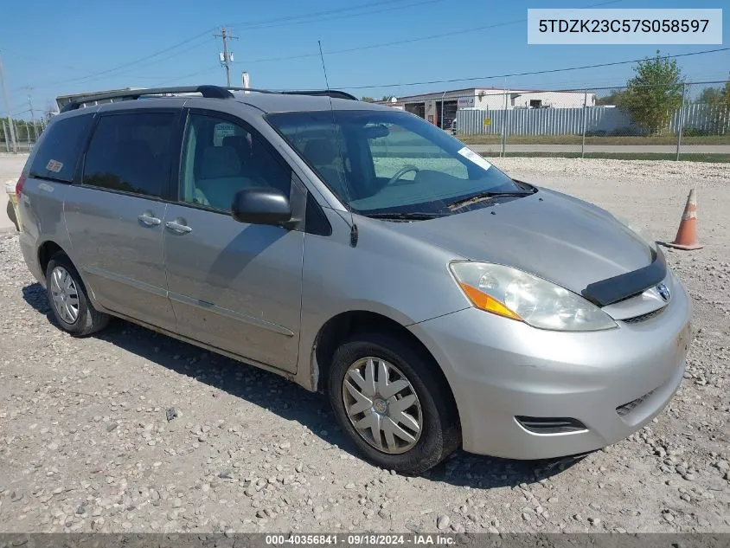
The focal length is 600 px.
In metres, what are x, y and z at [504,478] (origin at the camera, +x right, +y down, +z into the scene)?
(0.71, 1.04, 3.04)

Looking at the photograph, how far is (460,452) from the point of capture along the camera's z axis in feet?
10.8

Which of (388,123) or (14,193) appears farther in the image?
(14,193)

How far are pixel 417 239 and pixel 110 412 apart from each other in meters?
2.38

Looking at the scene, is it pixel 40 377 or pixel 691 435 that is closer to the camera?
pixel 691 435

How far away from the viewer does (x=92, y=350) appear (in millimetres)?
4881

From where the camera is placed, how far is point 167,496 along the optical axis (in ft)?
9.81

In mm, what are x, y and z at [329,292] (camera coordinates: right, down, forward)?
(-183, 92, 3037)

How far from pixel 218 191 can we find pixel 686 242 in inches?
235

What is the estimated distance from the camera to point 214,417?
3.74 m

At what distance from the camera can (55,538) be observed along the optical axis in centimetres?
272

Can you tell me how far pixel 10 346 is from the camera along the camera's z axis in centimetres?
504

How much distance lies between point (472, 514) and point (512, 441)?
1.38 ft

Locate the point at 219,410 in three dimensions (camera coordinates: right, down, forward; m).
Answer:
(-0.93, 0.87, 3.82)

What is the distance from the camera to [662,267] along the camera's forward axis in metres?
3.17

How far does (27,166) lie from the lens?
5.28 meters

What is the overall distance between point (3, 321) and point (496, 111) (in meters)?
29.3

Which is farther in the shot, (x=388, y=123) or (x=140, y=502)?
(x=388, y=123)

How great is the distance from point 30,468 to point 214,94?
247 centimetres

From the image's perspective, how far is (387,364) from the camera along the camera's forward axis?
9.62ft

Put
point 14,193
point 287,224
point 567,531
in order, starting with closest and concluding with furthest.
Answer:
point 567,531 → point 287,224 → point 14,193

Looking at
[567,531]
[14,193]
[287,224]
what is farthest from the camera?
[14,193]

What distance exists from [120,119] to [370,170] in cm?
202
